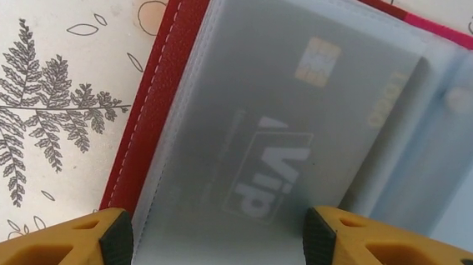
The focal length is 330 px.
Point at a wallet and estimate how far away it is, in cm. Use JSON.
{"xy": [294, 92], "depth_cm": 8.5}
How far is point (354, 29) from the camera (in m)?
0.081
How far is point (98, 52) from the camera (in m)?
0.097
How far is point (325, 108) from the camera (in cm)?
8.5
